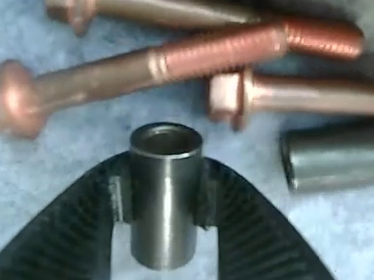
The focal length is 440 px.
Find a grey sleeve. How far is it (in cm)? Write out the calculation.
Location: (355, 153)
Endpoints: (349, 121), (358, 186)
Size in the image = √((358 - 349)² + (186 - 121)²) = 66 px
True size ≈ 1.8 cm
Depth = focal length × true size / size in the image = 440 × 1.8 / 66 = 12.0 cm
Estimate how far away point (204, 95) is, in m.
0.121
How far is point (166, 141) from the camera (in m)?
0.111
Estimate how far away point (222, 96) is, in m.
0.106
